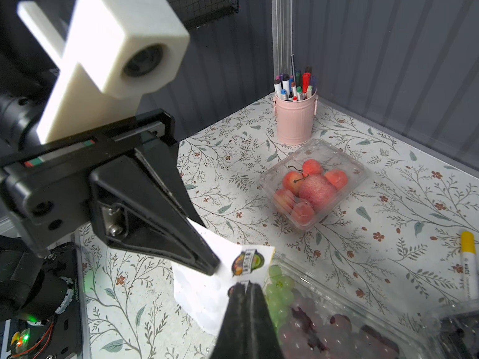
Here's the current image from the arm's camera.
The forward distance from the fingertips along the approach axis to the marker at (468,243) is 19.1 cm.
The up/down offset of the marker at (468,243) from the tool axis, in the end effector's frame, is 14.6 cm down.
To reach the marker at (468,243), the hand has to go right.
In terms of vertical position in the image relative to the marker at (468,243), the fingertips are further down.
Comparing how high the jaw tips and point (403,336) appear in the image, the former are higher.
